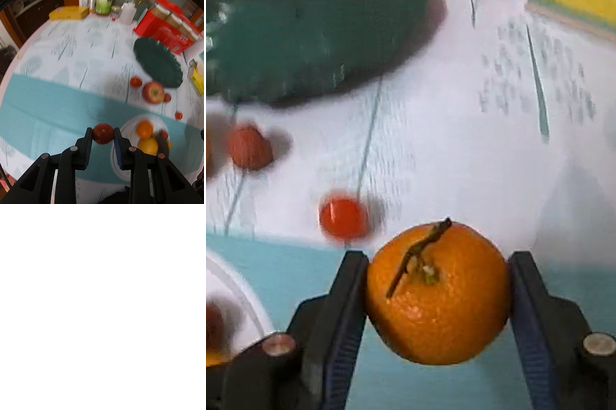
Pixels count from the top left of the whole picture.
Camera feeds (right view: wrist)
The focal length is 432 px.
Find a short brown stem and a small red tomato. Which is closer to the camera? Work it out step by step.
Short brown stem: at (411, 255), depth ≈ 10.0 cm
Small red tomato: at (342, 215), depth ≈ 22.2 cm
Compare the depths: 10.0 < 22.2
Closer: short brown stem
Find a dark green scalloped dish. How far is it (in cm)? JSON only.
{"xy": [302, 17], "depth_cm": 36.1}
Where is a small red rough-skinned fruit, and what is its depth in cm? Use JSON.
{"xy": [248, 146], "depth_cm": 25.0}
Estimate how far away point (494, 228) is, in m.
0.242
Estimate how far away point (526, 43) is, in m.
0.339
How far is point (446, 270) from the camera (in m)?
0.101
